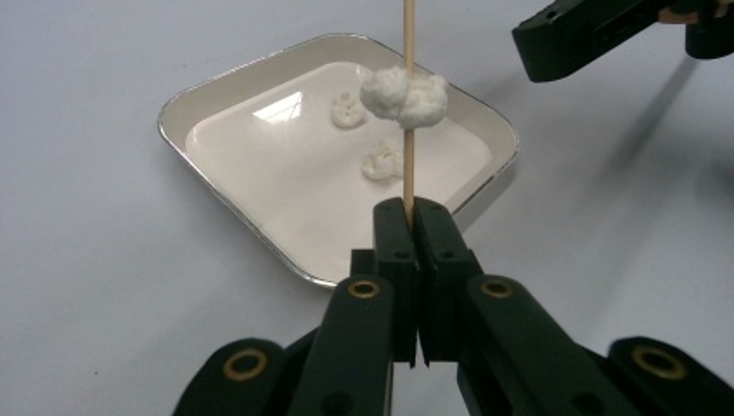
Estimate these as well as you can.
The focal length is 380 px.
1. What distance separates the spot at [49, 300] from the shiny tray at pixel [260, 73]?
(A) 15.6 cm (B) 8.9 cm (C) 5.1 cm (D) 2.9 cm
A
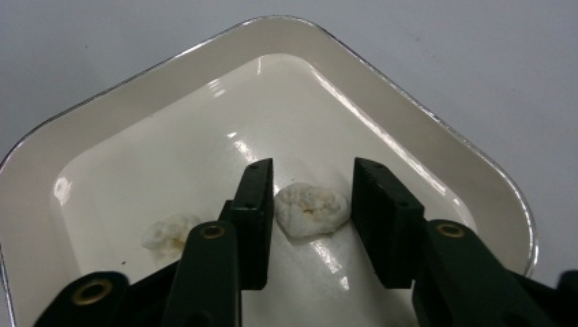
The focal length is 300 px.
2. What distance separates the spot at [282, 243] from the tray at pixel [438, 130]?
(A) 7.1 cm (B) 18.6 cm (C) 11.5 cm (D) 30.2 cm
A
